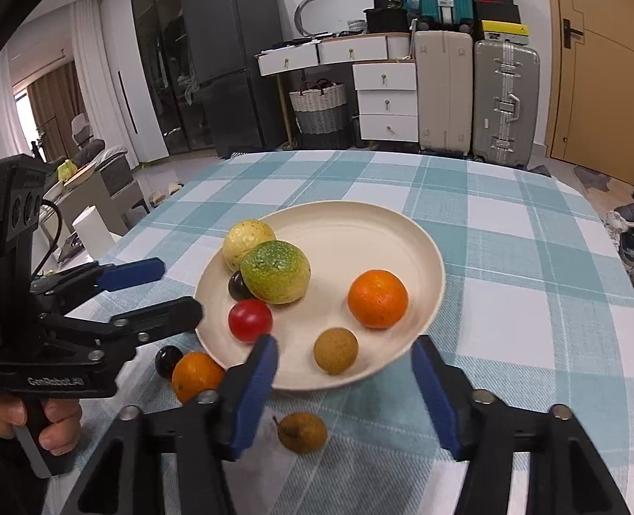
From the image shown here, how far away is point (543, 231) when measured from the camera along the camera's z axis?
0.774 ft

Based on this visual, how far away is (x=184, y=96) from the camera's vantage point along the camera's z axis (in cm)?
196.8

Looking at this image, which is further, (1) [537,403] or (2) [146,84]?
(2) [146,84]

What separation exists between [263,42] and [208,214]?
72.62 inches

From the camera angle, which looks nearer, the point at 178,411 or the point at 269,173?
the point at 178,411

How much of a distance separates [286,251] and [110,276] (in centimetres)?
14.1

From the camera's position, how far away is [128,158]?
8.769ft

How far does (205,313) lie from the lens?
209 mm

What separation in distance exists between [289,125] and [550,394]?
6.763ft

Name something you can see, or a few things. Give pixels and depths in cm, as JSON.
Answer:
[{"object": "brown round fruit", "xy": [335, 350], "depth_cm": 15.7}, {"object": "plate", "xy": [378, 221], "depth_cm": 26.3}, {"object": "small brown fruit", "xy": [302, 432], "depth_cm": 12.6}]

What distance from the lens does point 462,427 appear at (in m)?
0.059

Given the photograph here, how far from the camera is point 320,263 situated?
0.252m

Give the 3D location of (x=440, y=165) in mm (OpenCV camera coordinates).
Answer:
(181, -140, 381)

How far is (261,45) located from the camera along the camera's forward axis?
5.010 ft

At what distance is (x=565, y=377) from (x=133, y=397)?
1.079 ft

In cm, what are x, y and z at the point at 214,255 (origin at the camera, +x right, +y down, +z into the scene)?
(-9.5, -0.2, 25.0)

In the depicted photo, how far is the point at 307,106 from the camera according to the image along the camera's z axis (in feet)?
5.028

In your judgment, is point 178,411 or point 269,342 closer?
point 178,411
